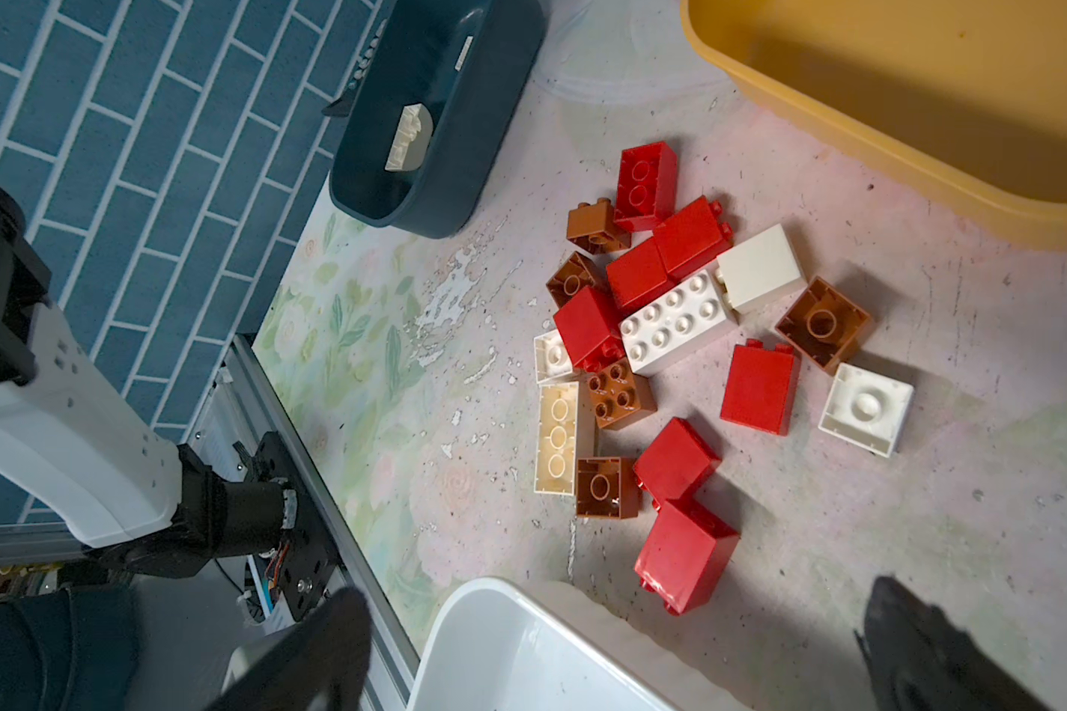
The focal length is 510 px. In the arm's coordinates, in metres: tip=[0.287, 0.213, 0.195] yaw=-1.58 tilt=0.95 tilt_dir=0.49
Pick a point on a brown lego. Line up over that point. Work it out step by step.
Brown lego: pixel (823, 325)
Going straight down, the gripper lands at: (819, 541)
Gap right in the image ≈ 0.016 m
Gap up in the image ≈ 0.094 m
Image right, in the arm's axes = (cos(yaw), sin(yaw)) = (cos(-1.58), sin(-1.58)) = (-0.009, -1.000)
Image up, in the arm's axes = (-sin(yaw), cos(yaw)) = (1.000, -0.009)
Move = gap right · image right + gap up · image up = 0.016 · (-0.009, -1.000) + 0.094 · (1.000, -0.009) = (0.094, -0.017) m
Goal = tip + move = (0.287, 0.213) + (0.094, -0.017) = (0.381, 0.196) m
Length of the move = √(0.094² + (-0.017)²) = 0.096 m
Already lined up (within 0.02 m)? 0.096 ≥ 0.02, so no
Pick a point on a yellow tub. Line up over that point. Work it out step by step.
Yellow tub: pixel (1038, 25)
Going straight down, the gripper lands at: (819, 541)
Gap right in the image ≈ 0.126 m
Gap up in the image ≈ 0.215 m
Image right, in the arm's axes = (cos(yaw), sin(yaw)) = (cos(-1.58), sin(-1.58)) = (-0.009, -1.000)
Image up, in the arm's axes = (-sin(yaw), cos(yaw)) = (1.000, -0.009)
Move = gap right · image right + gap up · image up = 0.126 · (-0.009, -1.000) + 0.215 · (1.000, -0.009) = (0.214, -0.128) m
Goal = tip + move = (0.287, 0.213) + (0.214, -0.128) = (0.501, 0.085) m
Length of the move = √(0.214² + (-0.128)²) = 0.249 m
Already lined up (within 0.02 m)? 0.249 ≥ 0.02, so no
